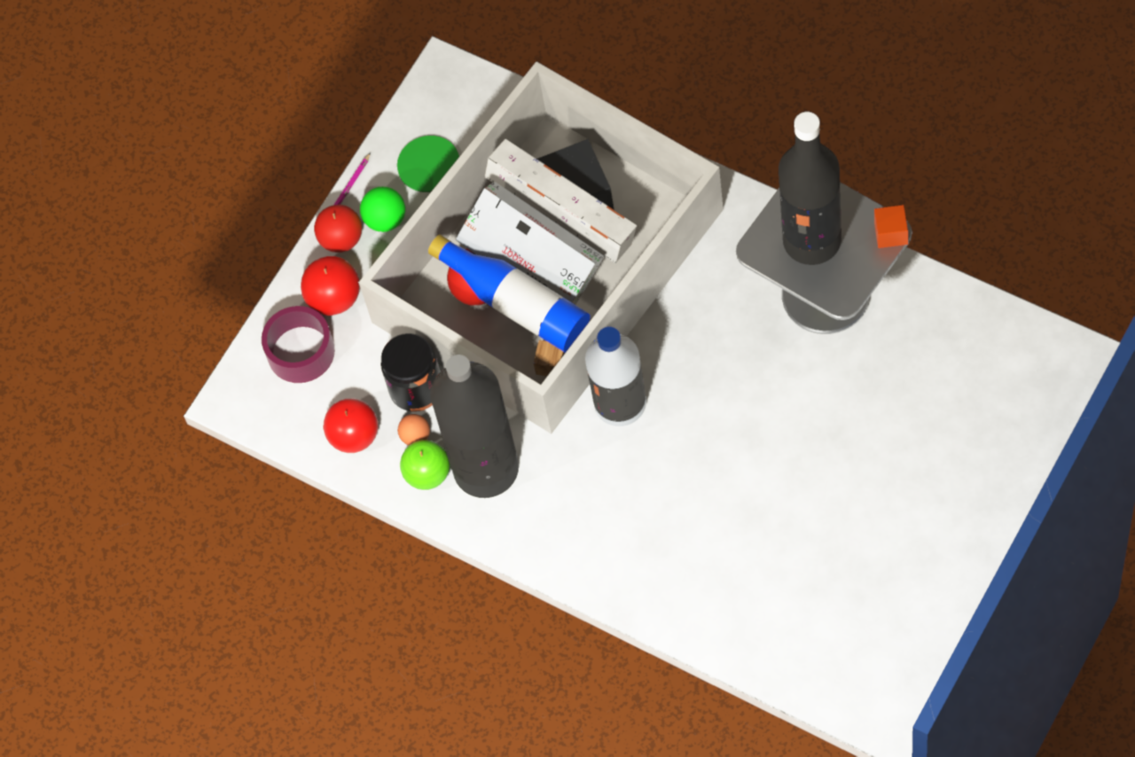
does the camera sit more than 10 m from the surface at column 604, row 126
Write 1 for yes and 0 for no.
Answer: 0
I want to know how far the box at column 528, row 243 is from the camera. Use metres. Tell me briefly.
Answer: The camera is 4.31 m from the box at column 528, row 243.
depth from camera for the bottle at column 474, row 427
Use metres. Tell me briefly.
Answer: I'd estimate 4.09 m.
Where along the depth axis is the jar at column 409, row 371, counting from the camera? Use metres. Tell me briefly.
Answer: It's roughly 4.27 m from the lens.
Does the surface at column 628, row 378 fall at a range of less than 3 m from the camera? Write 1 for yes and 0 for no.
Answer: 0
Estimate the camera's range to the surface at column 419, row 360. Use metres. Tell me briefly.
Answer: I'd estimate 4.27 m.
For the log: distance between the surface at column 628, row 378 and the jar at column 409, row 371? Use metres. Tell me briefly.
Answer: roughly 0.29 m
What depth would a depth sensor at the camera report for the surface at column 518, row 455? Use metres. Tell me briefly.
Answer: About 4.31 m.
